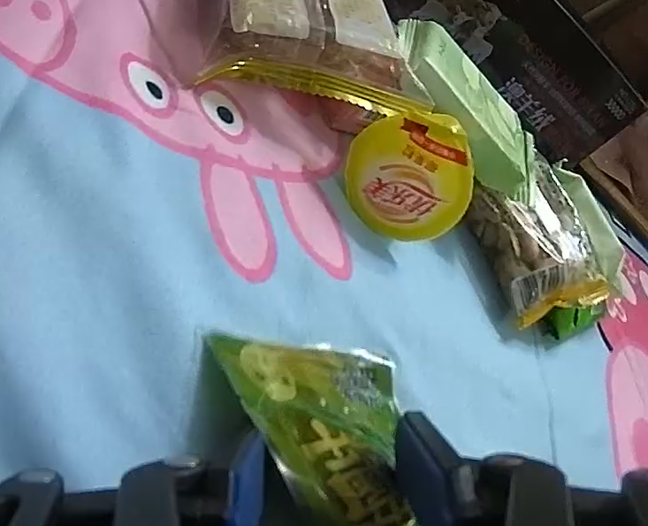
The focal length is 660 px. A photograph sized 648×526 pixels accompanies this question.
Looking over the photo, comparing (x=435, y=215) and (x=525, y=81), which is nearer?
(x=435, y=215)

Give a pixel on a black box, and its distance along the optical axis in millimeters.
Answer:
[513, 43], 402 millimeters

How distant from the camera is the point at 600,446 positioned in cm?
28.9

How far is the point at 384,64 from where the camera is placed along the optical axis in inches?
9.11

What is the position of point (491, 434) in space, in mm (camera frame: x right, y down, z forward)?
(62, 63, 232)

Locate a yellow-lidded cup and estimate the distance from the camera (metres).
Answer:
(408, 189), 0.240 metres

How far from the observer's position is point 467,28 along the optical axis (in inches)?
15.52

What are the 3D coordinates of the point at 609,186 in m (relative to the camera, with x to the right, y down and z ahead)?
(0.246, -0.067, 0.529)

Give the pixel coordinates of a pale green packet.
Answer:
[468, 105]

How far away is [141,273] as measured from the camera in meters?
0.165

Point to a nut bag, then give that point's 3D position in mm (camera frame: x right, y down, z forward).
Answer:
(539, 238), at (95, -11, 280)

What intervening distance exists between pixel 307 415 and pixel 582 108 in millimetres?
375

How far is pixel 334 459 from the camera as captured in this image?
138mm

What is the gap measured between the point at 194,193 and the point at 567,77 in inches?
12.73

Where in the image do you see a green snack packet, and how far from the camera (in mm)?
(327, 450), 139 mm

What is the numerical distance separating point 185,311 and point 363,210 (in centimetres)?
9.9

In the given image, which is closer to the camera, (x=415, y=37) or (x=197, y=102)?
(x=197, y=102)

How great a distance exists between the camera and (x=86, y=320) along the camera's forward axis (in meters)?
0.146

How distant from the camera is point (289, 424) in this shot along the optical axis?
5.50 inches

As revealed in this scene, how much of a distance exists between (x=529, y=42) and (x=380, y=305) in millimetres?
263

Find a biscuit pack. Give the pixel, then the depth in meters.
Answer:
[301,17], 0.219 meters

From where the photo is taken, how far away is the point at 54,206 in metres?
0.155

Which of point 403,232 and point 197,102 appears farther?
point 403,232
